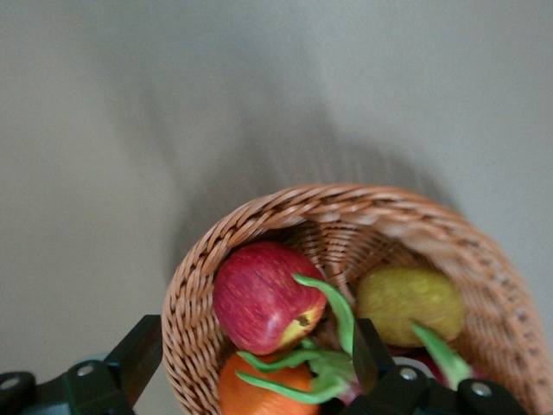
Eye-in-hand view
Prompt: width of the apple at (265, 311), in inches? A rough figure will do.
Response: 3 inches

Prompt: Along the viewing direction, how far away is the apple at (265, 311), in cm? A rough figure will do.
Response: 20 centimetres

